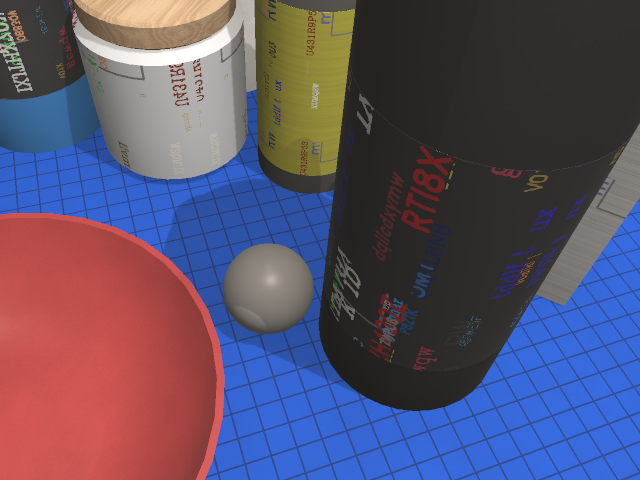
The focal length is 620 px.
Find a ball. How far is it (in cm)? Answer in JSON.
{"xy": [268, 288], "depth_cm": 27.0}
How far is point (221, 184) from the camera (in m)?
0.36
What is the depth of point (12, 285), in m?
0.29
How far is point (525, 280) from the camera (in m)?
0.21
